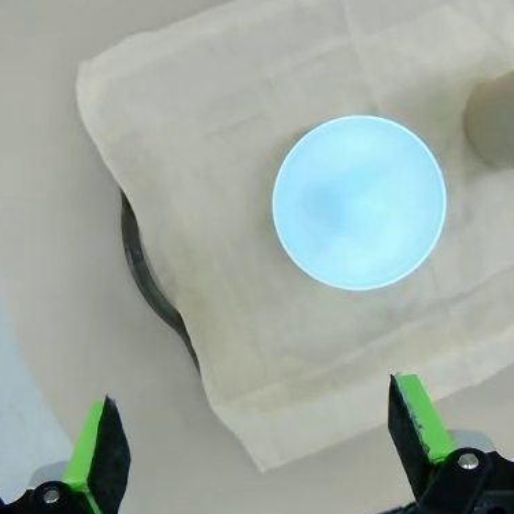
(1) Of right or left, which half of the picture contains the light blue bowl at (359, 192)?
Solution: right
(2) Measuring sideways from the light blue bowl at (359, 192), which edge of the frame, left or right, could a ruler reach only in the longest distance?
Solution: left
